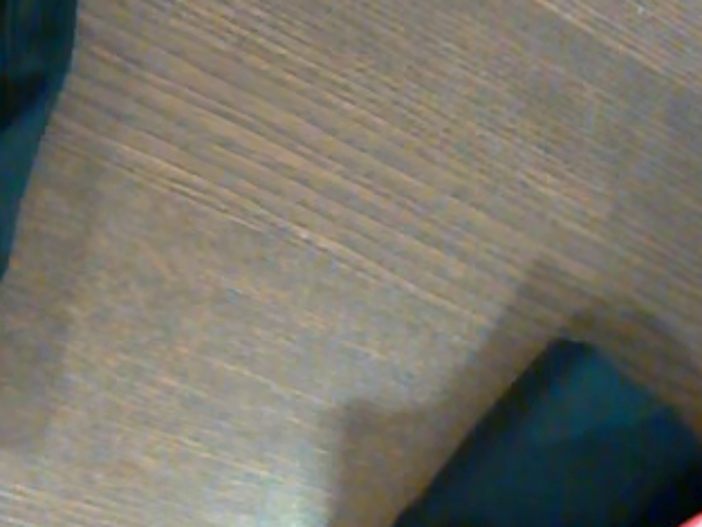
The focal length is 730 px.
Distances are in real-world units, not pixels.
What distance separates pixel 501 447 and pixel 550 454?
0.054 ft

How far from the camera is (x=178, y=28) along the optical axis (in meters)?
0.220

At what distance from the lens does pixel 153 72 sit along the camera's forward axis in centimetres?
22.0

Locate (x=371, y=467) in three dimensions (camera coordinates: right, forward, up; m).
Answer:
(0.007, 0.248, -0.071)

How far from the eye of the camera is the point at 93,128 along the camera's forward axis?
0.217 m

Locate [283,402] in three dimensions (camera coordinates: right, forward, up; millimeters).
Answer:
(-22, 239, -46)

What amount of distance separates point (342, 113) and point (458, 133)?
0.130ft

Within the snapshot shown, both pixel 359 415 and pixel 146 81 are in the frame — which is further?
pixel 359 415

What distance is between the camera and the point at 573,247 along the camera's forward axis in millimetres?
257

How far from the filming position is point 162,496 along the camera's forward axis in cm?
23.2

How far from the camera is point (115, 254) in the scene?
222mm

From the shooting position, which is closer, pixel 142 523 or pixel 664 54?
pixel 142 523

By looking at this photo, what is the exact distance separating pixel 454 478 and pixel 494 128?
4.70 inches

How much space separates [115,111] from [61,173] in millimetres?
25

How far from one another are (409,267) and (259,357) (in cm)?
5.8

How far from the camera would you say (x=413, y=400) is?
24.9 centimetres

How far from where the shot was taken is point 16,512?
0.730 feet

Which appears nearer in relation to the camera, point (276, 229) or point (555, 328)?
point (276, 229)

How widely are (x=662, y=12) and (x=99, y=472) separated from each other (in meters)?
0.243

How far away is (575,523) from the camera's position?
0.244 metres

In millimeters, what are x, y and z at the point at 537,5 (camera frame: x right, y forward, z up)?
(61, 246, 84)
